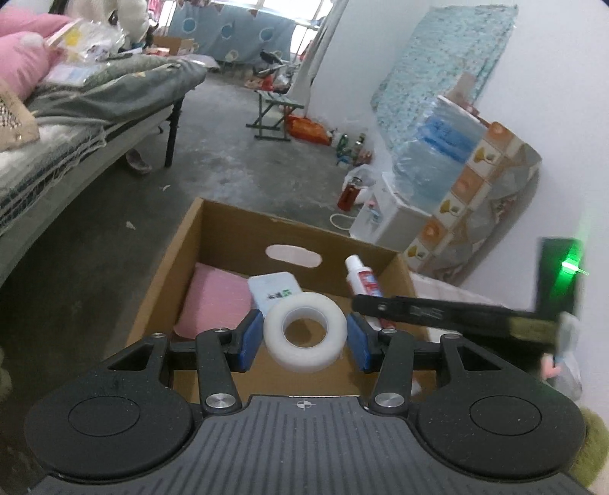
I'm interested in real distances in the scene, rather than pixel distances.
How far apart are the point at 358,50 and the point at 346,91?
0.377m

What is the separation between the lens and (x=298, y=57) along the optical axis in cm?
280.1

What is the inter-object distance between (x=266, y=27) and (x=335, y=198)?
8.898 feet

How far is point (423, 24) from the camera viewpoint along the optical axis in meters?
1.481

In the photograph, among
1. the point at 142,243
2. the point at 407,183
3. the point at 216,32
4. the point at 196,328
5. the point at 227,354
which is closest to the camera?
the point at 227,354

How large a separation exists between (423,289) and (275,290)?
31.9cm

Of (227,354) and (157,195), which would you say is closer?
(227,354)

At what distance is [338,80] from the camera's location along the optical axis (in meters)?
2.025

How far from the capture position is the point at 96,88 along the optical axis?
1.378 feet

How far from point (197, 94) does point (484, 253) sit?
99.78 inches

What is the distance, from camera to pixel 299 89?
2129 mm

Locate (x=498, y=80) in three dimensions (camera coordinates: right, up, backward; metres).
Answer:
(0.788, 0.700, -0.811)

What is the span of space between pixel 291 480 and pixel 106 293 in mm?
856

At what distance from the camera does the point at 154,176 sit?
1.129 m

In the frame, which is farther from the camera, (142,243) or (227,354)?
(142,243)

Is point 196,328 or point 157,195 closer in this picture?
point 196,328

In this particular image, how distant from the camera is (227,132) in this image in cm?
173.4

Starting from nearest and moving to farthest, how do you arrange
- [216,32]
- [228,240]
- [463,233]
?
[228,240], [463,233], [216,32]

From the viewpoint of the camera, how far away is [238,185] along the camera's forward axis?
1318 mm

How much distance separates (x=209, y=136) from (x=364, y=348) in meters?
1.791

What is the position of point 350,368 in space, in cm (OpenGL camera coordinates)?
(5.8, -15.3, -35.0)

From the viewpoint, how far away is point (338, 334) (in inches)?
5.03

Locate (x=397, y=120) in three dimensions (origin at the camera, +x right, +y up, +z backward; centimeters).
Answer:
(58.3, 84.3, -162.7)
